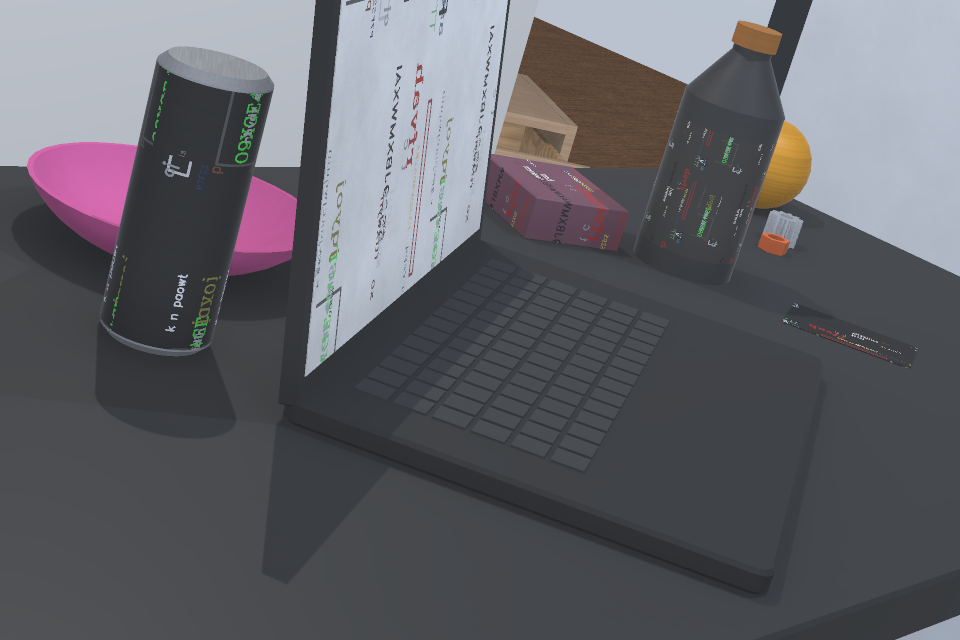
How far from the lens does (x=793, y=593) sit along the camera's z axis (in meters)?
0.77

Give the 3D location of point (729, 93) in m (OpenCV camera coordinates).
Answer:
(0.160, -0.145, 1.152)

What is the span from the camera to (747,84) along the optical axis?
115.3 cm

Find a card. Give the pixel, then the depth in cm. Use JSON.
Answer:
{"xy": [850, 335], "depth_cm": 116.8}

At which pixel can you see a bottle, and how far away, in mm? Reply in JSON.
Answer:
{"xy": [715, 163], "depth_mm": 1160}

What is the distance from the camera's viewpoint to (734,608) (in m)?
0.74

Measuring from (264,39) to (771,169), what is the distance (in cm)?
42.5

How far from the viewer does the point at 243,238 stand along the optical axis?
992mm

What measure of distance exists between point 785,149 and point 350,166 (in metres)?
0.67

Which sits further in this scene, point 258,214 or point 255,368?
point 258,214

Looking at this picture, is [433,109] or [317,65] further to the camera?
[433,109]

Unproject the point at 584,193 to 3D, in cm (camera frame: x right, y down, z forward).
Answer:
(7.0, -8.5, 120.6)

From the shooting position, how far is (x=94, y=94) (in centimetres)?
137.7

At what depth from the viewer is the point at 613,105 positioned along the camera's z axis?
5.74 metres

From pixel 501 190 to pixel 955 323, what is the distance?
0.34 meters

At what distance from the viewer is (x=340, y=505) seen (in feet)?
2.40

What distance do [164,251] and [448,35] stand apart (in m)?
0.21

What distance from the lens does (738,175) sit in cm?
116.4

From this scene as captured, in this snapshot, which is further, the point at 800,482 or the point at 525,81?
the point at 525,81
